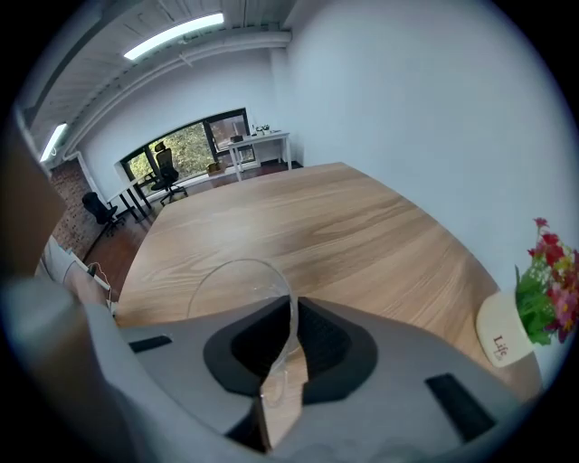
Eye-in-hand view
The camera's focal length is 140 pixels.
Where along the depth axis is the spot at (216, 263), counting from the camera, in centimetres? 23.1 centimetres
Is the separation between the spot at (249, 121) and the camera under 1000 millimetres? No
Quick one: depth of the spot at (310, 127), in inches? 64.0 inches
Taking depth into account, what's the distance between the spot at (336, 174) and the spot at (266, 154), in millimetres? 2903 millimetres
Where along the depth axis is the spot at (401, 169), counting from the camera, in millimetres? 696 millimetres
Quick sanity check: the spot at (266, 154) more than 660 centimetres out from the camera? No
